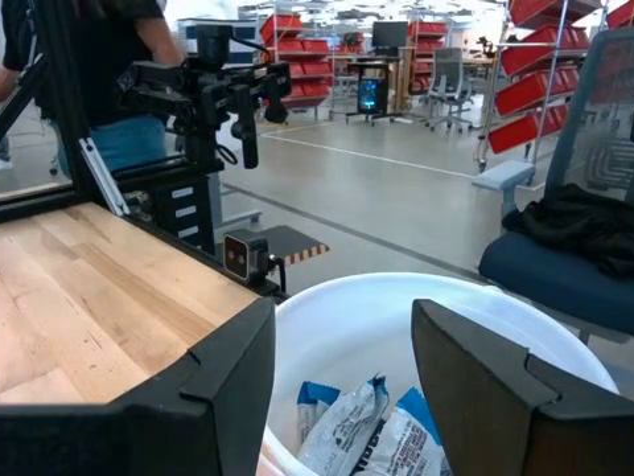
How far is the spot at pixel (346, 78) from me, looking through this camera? It's about 216.5 inches away.
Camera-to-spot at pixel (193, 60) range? I'd say 31.8 inches.
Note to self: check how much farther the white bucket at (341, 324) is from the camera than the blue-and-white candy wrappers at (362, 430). It's 1.3 inches farther away.
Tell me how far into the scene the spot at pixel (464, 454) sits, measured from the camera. 3.1 inches, roughly.
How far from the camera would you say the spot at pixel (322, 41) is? Looks like 202.9 inches.
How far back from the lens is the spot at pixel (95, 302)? About 17.1 inches.
